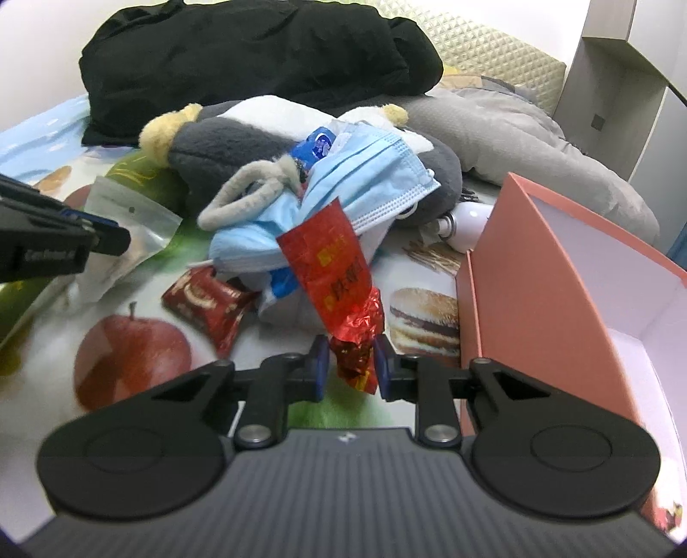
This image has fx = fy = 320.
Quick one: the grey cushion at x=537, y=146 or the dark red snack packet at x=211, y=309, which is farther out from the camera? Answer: The more distant is the grey cushion.
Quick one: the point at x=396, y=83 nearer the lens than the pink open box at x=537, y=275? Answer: No.
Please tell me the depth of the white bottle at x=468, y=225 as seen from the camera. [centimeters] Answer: Around 32.1 cm.
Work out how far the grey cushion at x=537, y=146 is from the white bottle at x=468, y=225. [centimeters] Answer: Roughly 31.7 cm.
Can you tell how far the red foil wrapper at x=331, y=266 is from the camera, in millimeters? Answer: Around 139 mm.
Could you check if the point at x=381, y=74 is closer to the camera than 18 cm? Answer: No.
